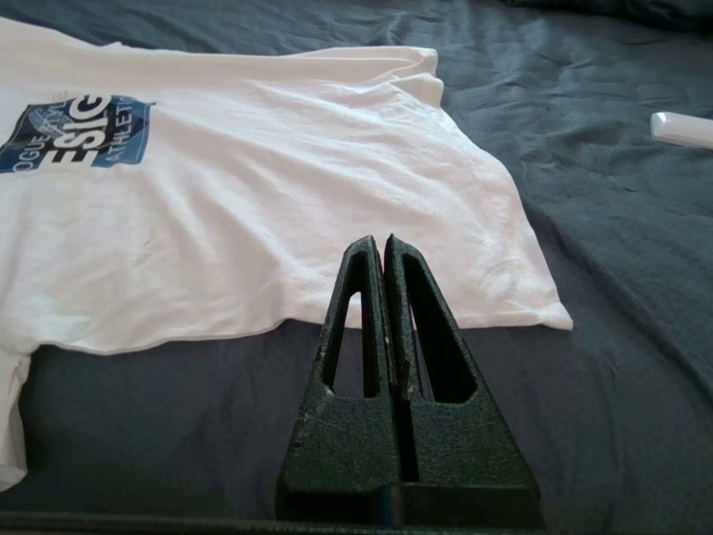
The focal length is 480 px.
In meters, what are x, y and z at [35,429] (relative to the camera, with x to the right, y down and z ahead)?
(-0.222, 0.112, 0.319)

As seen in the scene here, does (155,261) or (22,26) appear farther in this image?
(22,26)

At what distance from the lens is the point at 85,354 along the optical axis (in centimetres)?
31.4

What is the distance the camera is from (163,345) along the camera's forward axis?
0.318 m

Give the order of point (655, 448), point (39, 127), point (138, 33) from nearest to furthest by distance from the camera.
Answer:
point (655, 448)
point (39, 127)
point (138, 33)

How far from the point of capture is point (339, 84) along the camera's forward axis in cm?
50.7

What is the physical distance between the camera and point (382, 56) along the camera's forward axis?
537 millimetres

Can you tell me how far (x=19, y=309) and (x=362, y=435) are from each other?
32.6cm

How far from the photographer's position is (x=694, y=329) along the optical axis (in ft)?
1.147

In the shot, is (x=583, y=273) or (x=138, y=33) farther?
(x=138, y=33)

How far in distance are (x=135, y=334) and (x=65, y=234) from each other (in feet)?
0.333

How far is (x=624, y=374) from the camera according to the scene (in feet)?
1.069

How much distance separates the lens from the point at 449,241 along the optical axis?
35.6 cm

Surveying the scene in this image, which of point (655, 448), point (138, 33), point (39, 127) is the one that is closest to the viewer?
point (655, 448)

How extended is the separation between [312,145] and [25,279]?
246 millimetres

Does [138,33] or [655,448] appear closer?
[655,448]

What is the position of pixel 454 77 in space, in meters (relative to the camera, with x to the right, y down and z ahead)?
(0.115, -0.223, 0.567)

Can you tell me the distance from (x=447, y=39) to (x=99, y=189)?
47.9 cm

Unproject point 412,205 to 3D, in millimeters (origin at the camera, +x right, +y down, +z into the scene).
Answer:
(44, -49, 378)

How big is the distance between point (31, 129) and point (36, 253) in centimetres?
16.8

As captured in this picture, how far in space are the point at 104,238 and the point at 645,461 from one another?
1.312ft

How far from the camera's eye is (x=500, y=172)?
41.4cm

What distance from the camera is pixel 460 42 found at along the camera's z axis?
633 millimetres
